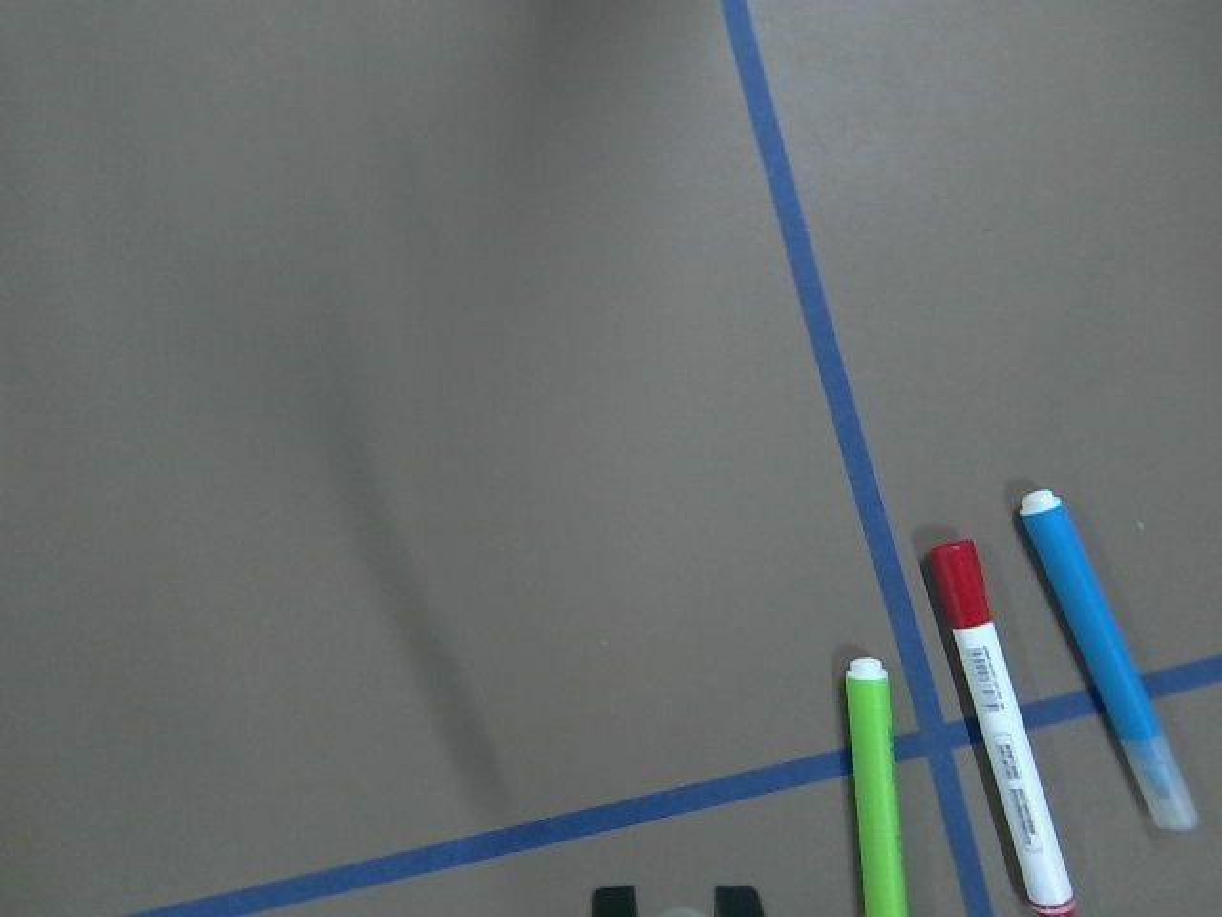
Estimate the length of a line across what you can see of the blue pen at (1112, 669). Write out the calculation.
Physical size ≈ 13.7 cm
Edges: (1034, 491), (1182, 829)
Apparent size = √((1182 - 1034)² + (829 - 491)²) = 369 px
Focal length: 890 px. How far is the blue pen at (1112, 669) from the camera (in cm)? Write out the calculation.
Depth = focal length · physical size / apparent size = 890 · 13.7 / 369 = 33.0 cm
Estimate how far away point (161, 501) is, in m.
0.353
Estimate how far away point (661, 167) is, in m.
0.353
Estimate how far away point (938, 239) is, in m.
0.349
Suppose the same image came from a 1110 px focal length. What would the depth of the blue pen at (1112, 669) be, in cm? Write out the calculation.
Depth = focal length · physical size / apparent size = 1110 · 13.7 / 369 = 41.2 cm
